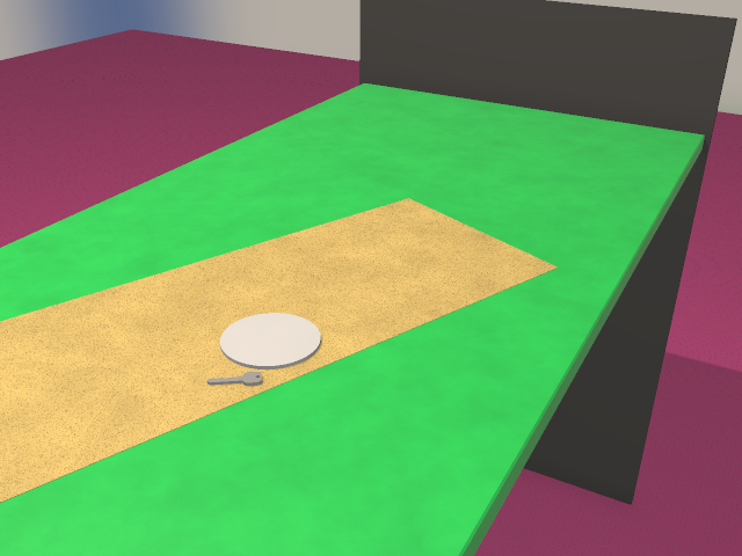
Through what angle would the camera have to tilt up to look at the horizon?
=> 28 degrees
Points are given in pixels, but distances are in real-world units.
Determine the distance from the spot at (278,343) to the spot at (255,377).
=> 2.4 inches
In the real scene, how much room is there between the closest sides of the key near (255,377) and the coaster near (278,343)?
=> 0.4 inches
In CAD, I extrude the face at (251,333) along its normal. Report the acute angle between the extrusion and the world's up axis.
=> 0 degrees
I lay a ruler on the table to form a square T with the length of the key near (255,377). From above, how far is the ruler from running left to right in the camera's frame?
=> 82 degrees
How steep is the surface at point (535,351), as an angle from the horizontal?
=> 0 degrees
